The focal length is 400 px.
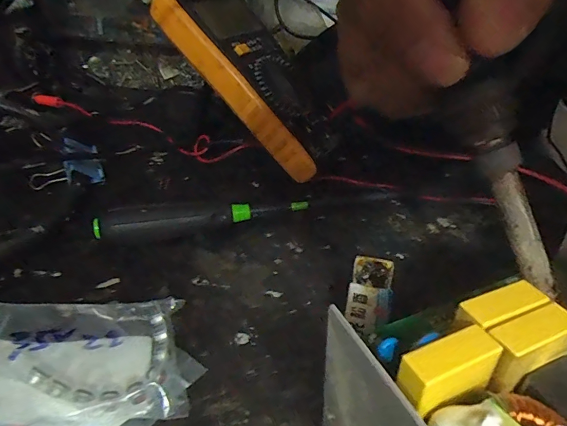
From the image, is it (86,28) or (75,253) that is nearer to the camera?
(75,253)

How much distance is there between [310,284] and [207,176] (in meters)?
0.140

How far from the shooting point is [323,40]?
0.336 m

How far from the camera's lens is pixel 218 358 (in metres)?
0.191

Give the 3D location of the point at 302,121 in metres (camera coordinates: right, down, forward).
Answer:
(0.014, -0.068, 0.298)

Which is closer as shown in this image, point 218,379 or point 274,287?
point 218,379

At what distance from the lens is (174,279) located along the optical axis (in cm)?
23.2

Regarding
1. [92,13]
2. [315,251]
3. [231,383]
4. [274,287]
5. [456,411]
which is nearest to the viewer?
[456,411]

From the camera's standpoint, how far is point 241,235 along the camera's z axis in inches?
10.29

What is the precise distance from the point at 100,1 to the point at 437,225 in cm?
40.0

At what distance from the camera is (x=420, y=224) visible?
272mm

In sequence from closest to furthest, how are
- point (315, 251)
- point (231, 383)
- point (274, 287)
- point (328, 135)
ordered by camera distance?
point (231, 383)
point (274, 287)
point (315, 251)
point (328, 135)

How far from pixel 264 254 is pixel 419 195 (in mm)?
123

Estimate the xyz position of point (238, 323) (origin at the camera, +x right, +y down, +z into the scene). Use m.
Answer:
(-0.024, 0.058, 0.207)

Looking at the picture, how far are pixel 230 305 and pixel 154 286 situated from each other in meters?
0.048

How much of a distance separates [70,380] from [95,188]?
175 mm

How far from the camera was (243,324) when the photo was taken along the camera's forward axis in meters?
0.207

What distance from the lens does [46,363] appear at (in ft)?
0.571

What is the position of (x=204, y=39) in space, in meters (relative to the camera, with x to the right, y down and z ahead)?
(-0.055, -0.118, 0.270)

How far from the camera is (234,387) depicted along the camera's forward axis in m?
0.179

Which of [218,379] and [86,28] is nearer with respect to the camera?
[218,379]

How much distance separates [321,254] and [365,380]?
0.141 metres

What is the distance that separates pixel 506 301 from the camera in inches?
4.69
